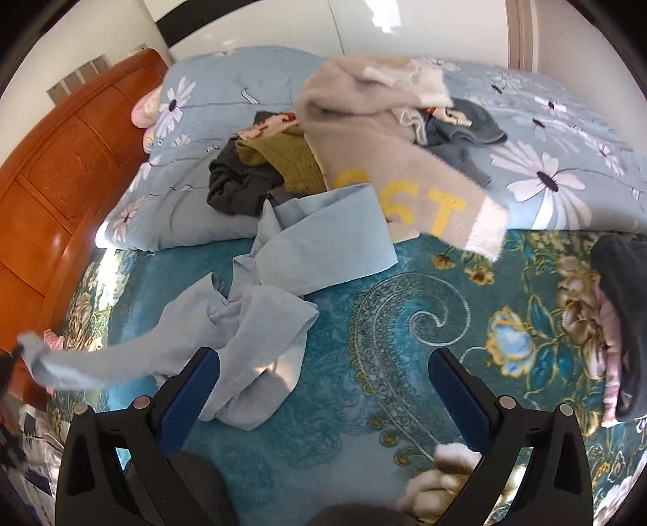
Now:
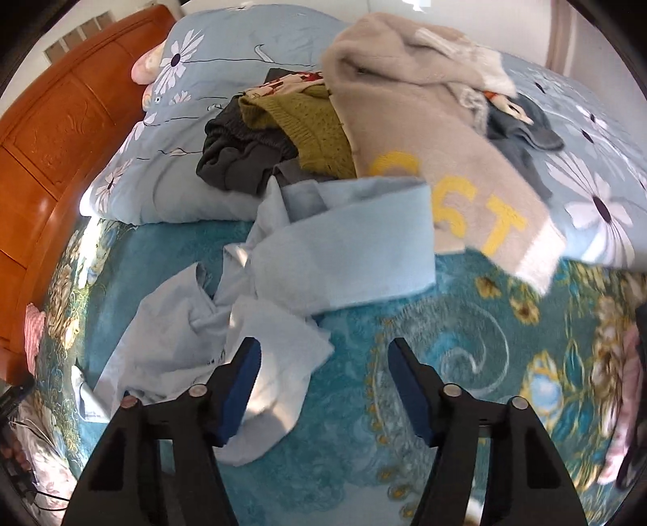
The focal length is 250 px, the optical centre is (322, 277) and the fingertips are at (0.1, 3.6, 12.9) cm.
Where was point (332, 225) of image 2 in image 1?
[310, 227]
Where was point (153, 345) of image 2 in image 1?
[176, 339]
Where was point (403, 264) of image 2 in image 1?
[366, 250]
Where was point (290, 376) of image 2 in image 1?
[289, 345]
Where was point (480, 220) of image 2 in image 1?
[425, 210]
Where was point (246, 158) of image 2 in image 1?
[245, 189]
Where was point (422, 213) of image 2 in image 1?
[375, 210]
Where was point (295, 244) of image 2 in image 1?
[286, 245]
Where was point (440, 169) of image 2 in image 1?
[385, 177]
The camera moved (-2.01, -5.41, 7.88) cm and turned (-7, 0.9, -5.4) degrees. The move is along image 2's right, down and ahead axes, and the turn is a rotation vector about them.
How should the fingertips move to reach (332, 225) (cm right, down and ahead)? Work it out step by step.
Match in image 1: (310, 227)
Lens distortion: small
With the camera's turn undone = (310, 227) rotated by (7, -0.9, 5.4) degrees = (312, 193)
Disparity in y = 193 - 225 = -32 px
Pixels from centre = 193 - 277 = -84 px
Depth = (focal length · move down - pixels from centre · move ahead) / disparity = (250 · (-5.41) - (-84) · 7.88) / (-32) = (-1352.5 - (-661.92)) / (-32) = -690.58 / (-32) = 21.6 cm
Right of the camera = (x - centre x) · depth / focal length = (332 - 322) · 21.6 / 250 = 0.9 cm
Down from the camera = (y - centre y) · depth / focal length = (225 - 277) · 21.6 / 250 = -4.5 cm
Offset = (right, down, depth) - fingertips = (0.9, -4.5, 21.6) - (0.1, 3.6, 12.9) = (0.8, -8.1, 8.7) cm
Between the fingers? no
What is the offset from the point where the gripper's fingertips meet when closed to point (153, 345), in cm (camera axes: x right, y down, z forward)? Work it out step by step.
Match in image 1: (176, 339)
Lens distortion: too large to triangulate
Depth by eye ≈ 26.7 cm
Right of the camera ≈ -22.4 cm
Down from the camera ≈ 9.0 cm
Offset = (right, down, depth) - fingertips = (-22.4, 9.0, 26.7) - (0.1, 3.6, 12.9) = (-22.5, 5.4, 13.8) cm
Between the fingers? no
